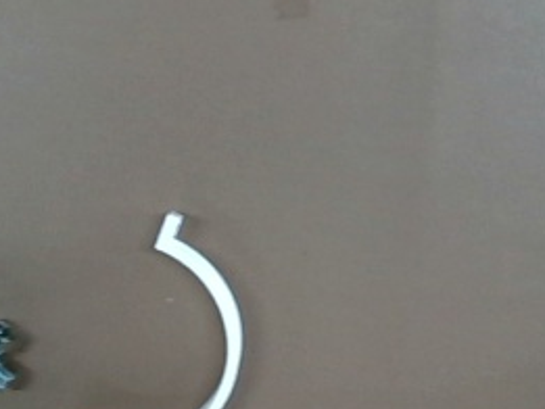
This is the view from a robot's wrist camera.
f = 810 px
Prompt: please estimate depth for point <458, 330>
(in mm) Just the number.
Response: 571

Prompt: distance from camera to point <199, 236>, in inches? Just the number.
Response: 22.3

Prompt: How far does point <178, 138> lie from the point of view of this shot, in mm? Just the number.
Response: 561

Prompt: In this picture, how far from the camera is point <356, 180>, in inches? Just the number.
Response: 22.1

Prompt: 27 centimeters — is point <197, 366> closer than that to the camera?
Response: No.

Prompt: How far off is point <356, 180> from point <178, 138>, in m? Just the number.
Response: 0.126

